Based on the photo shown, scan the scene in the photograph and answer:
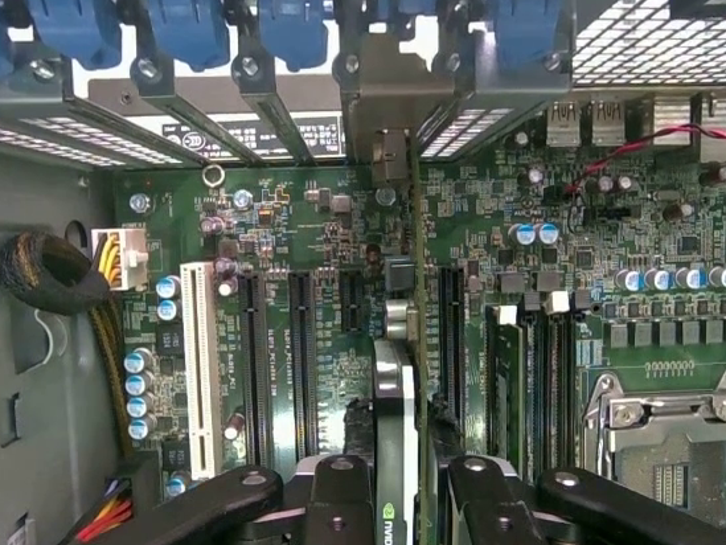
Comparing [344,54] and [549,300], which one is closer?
[344,54]

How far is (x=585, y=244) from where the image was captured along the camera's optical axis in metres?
0.217

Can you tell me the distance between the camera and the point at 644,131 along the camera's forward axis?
0.633 ft

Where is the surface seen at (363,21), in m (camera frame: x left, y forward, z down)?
(0.000, 0.102, -0.050)

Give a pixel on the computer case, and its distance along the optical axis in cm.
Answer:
(31, 339), 16.9 cm

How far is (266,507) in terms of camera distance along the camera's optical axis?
96 mm

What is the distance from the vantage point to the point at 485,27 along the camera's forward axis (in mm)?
102

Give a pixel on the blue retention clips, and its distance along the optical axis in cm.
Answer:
[189,13], 9.0 cm

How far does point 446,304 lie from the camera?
21.4cm

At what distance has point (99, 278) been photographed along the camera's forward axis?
0.177 meters

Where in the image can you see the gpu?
[400,405]

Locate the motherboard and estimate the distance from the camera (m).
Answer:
(690,244), 0.217 m

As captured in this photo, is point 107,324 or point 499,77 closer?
point 499,77

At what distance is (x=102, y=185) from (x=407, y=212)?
0.407 feet

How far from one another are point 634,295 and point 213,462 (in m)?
0.187

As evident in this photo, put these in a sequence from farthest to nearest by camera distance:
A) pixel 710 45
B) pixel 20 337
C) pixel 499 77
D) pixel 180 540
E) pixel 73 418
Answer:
pixel 73 418 > pixel 20 337 > pixel 710 45 > pixel 499 77 > pixel 180 540

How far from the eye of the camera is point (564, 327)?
212 millimetres

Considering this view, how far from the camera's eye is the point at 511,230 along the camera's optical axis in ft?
0.703

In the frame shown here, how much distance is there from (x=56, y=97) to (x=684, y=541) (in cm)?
13.9

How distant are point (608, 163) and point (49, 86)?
19.7 centimetres

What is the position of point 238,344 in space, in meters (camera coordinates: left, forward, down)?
(0.051, 0.217, 0.030)
